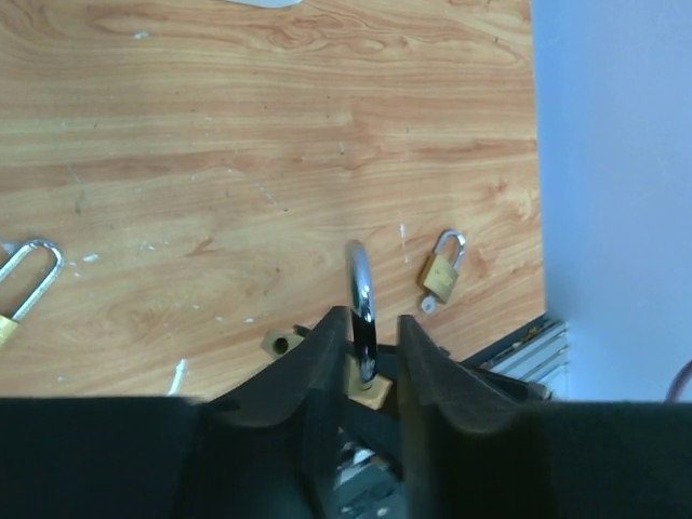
[request] is pixel (395,315) more distant from the lens than pixel (479,182)
Answer yes or no.
[reply] No
[request] What depth would a depth sensor at the camera report for pixel (493,198)? I need it in metres.
[reply] 0.594 m.
[request] Find the depth of pixel (132,323). I need it in metres.
[reply] Approximately 0.328 m.
[request] Please tell me the depth of pixel (355,221) as seen from the camera. I need it in metres.
[reply] 0.448 m from the camera.
[request] Which is closest to the camera between pixel (101,298) and pixel (281,394)?
[reply] The closer one is pixel (281,394).
[request] how far away is pixel (493,198) from pixel (395,315)
I need it in metres.
[reply] Approximately 0.220 m.
